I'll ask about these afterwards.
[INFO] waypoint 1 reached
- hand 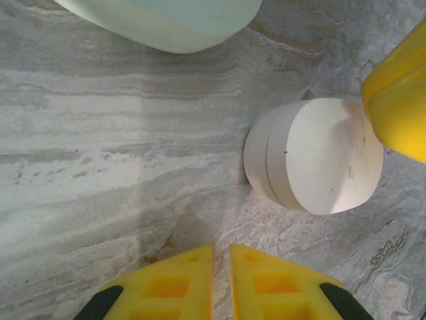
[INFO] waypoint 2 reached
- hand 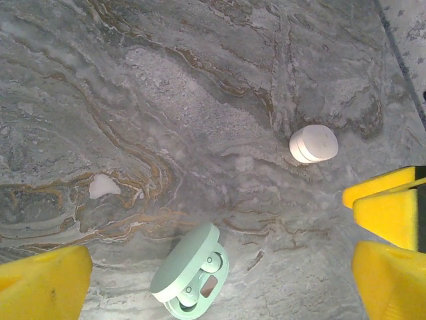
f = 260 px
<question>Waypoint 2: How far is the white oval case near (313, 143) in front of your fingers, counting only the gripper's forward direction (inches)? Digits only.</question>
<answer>8</answer>
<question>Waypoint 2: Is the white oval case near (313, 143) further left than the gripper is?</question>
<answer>no</answer>
